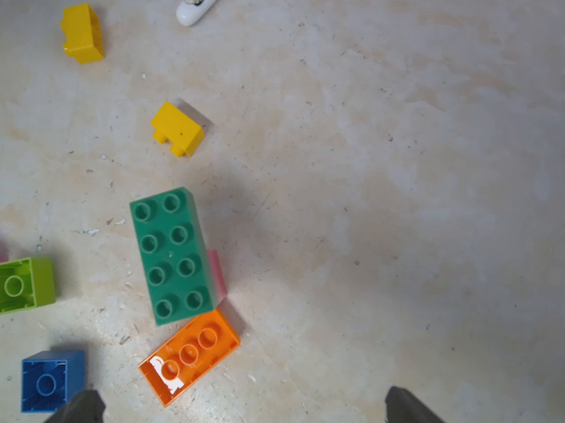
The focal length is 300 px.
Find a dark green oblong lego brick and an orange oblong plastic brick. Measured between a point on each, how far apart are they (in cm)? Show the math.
Dark green oblong lego brick: pixel (169, 237), depth ≈ 15.8 cm
Orange oblong plastic brick: pixel (204, 341), depth ≈ 19.7 cm
Offset across the image ≈ 6.7 cm
Depth offset = 19.7 - 15.8 = 3.9 cm
Straight-line distance = sqrt(offset across the image^2 + depth offset^2) = sqrt(6.7^2 + 3.9^2) = 7.8 cm
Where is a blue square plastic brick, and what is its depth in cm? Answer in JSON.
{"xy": [54, 369], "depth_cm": 20.2}
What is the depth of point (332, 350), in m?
0.201
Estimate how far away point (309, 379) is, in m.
0.201
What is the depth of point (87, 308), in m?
0.214
